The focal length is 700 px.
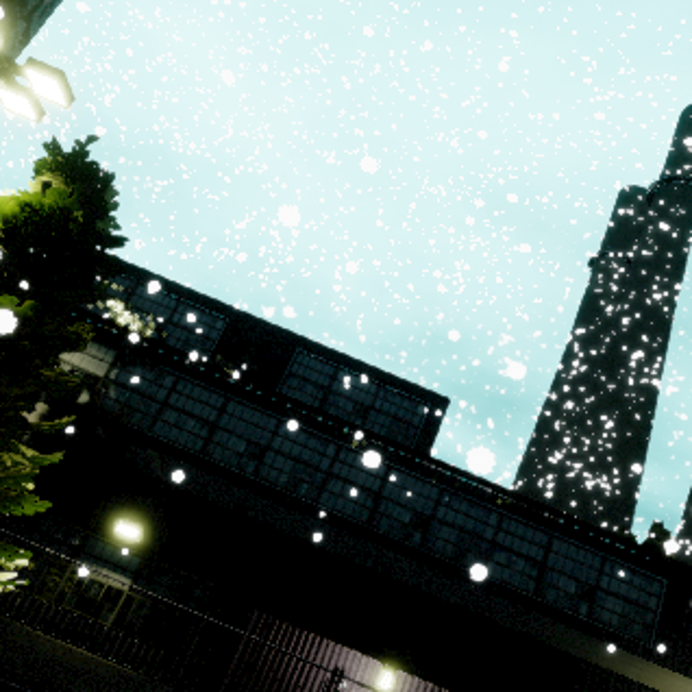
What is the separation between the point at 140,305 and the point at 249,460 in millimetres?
6653

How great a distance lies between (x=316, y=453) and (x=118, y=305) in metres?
7.73

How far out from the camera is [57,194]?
11.8m

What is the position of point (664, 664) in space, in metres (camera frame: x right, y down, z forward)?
(6.74, 6.78, 13.97)

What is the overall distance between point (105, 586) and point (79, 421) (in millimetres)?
3471

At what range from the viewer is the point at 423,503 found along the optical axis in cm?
1500

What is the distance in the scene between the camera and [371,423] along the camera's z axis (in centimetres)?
1873

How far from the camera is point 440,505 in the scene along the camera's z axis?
1502cm

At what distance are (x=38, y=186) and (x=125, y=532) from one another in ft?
22.3

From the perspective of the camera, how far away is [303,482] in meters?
15.0

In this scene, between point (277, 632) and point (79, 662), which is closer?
point (79, 662)

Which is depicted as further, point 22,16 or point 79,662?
point 22,16

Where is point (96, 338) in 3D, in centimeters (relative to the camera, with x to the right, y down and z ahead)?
(-546, -8, 1573)

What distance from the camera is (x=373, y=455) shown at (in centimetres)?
374

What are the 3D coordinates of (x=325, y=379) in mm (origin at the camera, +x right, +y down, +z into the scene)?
(-522, 1023, 19105)

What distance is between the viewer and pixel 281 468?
15.0 m

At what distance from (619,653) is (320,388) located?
9682mm

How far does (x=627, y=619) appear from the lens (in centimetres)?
1440

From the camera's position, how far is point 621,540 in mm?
14754

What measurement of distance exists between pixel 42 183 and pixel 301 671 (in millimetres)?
11365
